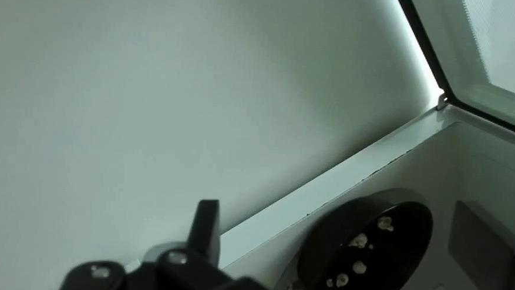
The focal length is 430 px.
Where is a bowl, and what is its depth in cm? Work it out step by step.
Pixel: (394, 256)
Opposite edges: (296, 256), (429, 245)
Size in the image = sqrt((429 - 296)^2 + (256 - 245)^2) = 133 px
Actual size ≈ 15.9 cm
Depth = focal length * actual size / size in the image = 430 * 15.9 / 133 = 51.4 cm
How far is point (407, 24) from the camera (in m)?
0.474
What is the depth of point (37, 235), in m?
0.373
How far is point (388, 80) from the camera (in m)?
0.505
